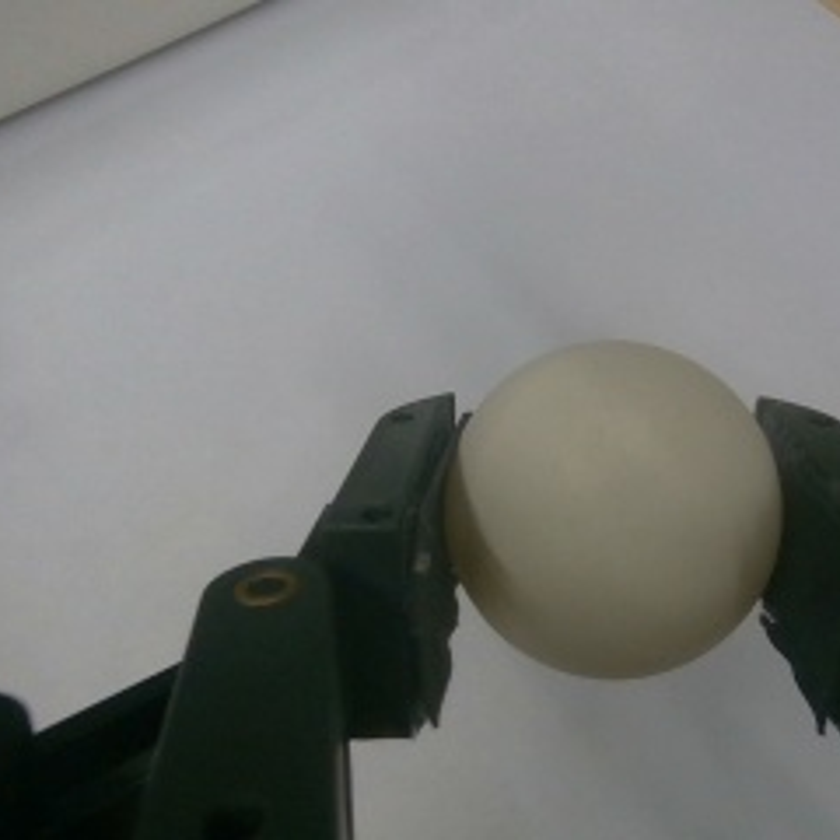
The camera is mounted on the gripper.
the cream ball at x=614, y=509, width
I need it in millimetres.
I'd say 37 millimetres.
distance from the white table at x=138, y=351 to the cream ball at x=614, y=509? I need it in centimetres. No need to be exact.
About 22 centimetres.
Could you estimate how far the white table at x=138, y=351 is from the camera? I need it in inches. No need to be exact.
Somewhere near 10 inches.
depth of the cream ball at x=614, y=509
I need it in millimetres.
Approximately 75 millimetres.
